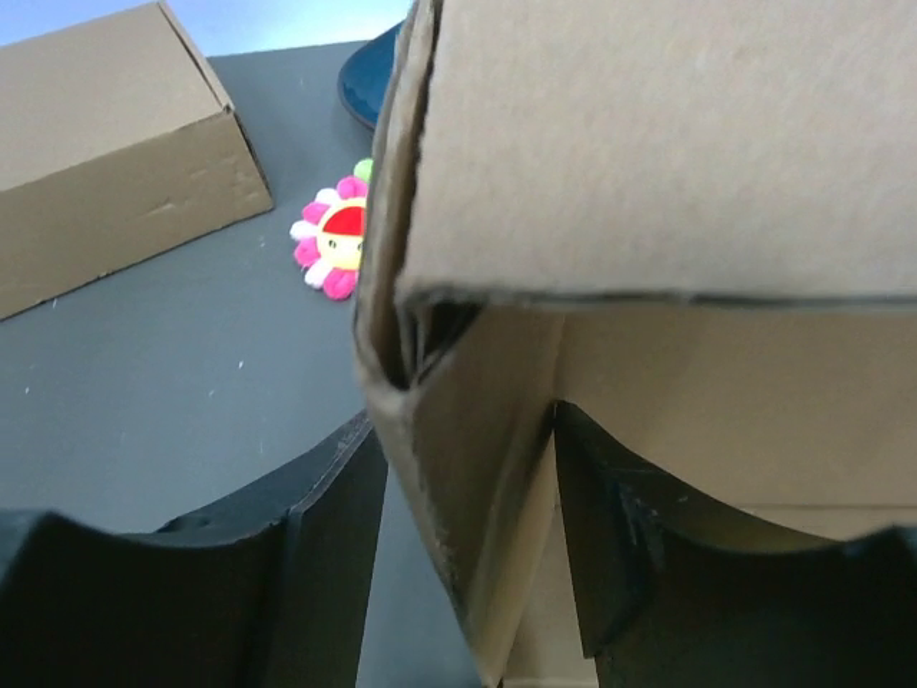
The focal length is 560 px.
Only counting the approach direction, the box at (129,158) is forward of the fingertip plane by 16.8 centimetres.
Seen from the wrist camera, the box at (129,158) is offset from the fingertips by 17.1 centimetres left.
